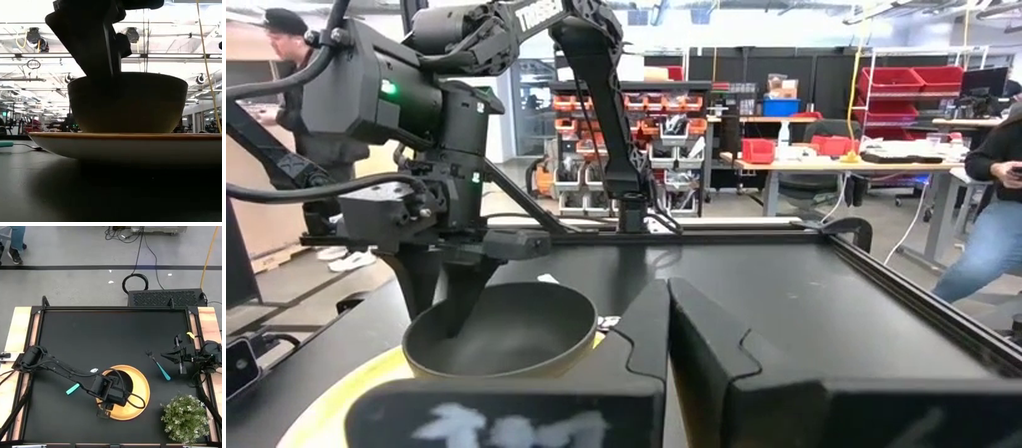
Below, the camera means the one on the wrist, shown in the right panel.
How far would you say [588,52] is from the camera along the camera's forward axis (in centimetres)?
55.2

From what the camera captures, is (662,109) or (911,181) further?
(911,181)

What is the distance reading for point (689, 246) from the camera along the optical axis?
2.451 ft

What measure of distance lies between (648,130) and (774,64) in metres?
2.403

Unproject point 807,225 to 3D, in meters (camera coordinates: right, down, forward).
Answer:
(0.367, 0.000, 0.809)

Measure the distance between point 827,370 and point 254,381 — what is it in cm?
54.8

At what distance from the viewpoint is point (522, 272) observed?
645 millimetres

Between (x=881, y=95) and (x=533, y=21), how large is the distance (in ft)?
12.446

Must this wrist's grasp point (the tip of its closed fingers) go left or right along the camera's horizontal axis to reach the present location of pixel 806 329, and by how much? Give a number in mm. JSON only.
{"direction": "right", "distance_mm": 202}

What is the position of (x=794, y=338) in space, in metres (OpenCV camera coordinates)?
(0.191, 0.127, 0.455)

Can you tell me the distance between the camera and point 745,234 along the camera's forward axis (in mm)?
780

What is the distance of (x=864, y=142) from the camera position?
269.7 centimetres

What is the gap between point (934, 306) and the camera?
491 mm

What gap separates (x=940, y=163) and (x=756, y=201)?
1433 millimetres

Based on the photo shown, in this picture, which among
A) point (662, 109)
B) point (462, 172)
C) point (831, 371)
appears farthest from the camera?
point (662, 109)

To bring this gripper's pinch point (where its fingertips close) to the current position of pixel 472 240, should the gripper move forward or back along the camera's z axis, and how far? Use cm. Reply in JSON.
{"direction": "forward", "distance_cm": 22.2}

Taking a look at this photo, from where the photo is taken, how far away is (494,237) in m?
0.311

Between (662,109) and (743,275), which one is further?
(662,109)

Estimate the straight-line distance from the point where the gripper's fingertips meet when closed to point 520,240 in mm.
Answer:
220

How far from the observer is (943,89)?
11.073ft

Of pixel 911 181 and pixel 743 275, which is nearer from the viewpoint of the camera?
pixel 743 275

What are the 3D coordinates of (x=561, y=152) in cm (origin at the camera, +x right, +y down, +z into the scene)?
(-39.7, -45.6, 250.5)

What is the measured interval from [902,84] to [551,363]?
4.071 metres

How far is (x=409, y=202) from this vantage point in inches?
10.99

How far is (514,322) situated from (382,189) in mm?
168

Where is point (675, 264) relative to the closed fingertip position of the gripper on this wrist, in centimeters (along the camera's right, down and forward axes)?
(7.3, 4.5, 56.0)

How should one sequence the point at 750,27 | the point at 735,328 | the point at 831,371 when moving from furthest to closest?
the point at 750,27, the point at 831,371, the point at 735,328
